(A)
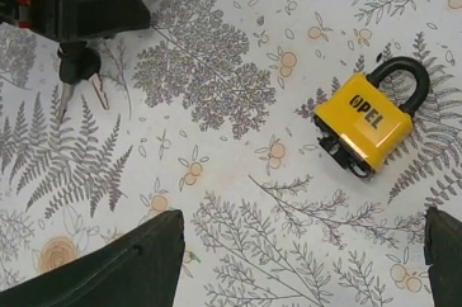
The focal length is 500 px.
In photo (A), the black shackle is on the right.
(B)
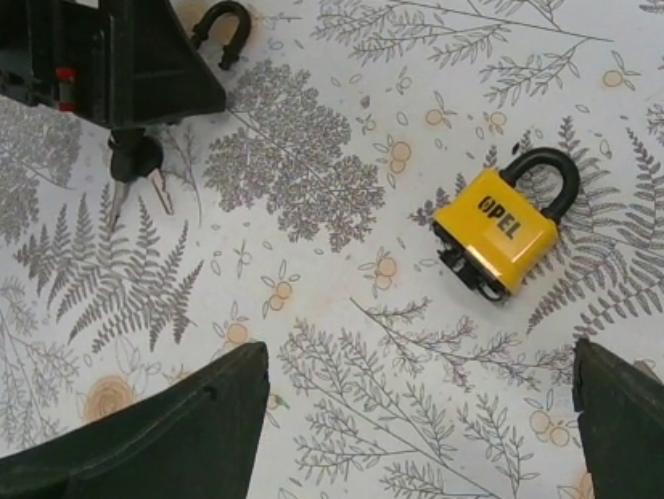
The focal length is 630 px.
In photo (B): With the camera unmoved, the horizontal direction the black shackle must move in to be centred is left.
